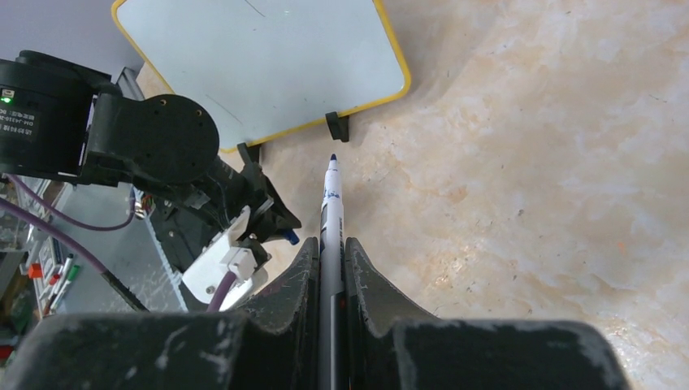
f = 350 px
Depth to the marker at pixel [330, 203], please.
15.7 centimetres.

What distance separates the spot at pixel [262, 195] from the camera?
30.1 centimetres.

What is the distance between the camera and the spot at pixel [484, 263]?
31.8 centimetres.

